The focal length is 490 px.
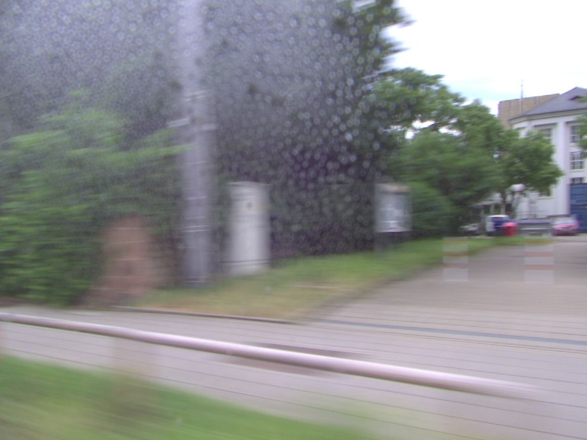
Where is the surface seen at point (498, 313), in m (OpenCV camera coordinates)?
(2.97, 1.32, 7.36)

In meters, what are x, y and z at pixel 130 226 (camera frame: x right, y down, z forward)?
(-2.90, 0.11, 8.49)

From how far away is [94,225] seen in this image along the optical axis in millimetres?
8609

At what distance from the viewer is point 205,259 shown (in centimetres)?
938

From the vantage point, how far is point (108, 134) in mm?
9821

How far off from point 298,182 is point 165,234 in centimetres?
637

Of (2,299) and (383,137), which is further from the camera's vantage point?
(383,137)

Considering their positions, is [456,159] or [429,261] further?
[456,159]

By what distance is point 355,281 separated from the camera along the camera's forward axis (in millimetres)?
9670

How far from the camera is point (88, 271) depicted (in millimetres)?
8822

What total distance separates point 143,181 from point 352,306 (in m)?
4.32

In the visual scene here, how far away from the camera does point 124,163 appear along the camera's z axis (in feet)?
29.4

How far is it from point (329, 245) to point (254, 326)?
8867 millimetres

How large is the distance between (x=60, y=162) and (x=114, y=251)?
2.06m

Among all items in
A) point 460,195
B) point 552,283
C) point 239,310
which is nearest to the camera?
point 239,310

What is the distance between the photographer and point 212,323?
7.03 metres

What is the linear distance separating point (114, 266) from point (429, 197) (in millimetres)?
18449

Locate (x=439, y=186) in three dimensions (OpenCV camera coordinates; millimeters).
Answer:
(8747, -1895, 30548)

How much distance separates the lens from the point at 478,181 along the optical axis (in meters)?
28.9

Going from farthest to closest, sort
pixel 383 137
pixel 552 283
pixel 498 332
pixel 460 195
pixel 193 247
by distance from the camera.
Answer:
pixel 460 195, pixel 383 137, pixel 552 283, pixel 193 247, pixel 498 332

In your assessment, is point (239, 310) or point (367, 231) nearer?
point (239, 310)

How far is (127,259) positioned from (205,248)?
61.5 inches

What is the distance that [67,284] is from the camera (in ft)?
28.9
